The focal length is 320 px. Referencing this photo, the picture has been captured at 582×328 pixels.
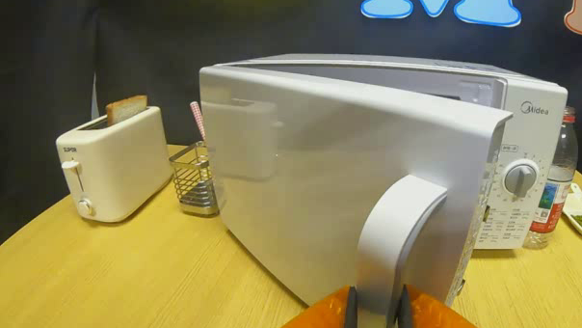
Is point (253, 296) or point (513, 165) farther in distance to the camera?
point (253, 296)

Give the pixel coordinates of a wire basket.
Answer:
[196,178]

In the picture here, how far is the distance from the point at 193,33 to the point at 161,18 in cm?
13.4

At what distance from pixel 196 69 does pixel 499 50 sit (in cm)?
73.3

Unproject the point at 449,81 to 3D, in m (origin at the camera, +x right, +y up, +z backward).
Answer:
(0.139, 0.088, -0.251)

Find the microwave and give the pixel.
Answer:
(515, 124)

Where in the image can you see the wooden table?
(120, 309)

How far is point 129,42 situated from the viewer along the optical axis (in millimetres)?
798

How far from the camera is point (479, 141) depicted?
3.77 inches

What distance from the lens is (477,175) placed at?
0.100 metres

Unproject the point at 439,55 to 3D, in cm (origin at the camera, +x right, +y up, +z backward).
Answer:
(30.2, 27.0, -57.9)

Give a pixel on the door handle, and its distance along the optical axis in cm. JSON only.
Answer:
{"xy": [397, 254], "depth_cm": 10.7}

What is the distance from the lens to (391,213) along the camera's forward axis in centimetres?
11.2

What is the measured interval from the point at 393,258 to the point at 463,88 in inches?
8.71

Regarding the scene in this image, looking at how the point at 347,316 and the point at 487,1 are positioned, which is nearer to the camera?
the point at 347,316

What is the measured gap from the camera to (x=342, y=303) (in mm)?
120

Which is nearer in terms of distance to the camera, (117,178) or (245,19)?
(117,178)

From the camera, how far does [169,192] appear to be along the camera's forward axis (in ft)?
1.947

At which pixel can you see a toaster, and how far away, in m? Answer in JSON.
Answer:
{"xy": [112, 161], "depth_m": 0.450}

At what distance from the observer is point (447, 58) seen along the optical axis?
1.883ft

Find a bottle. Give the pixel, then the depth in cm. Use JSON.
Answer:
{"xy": [555, 187], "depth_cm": 27.7}

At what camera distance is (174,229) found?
0.462m

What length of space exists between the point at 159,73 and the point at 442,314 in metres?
0.910
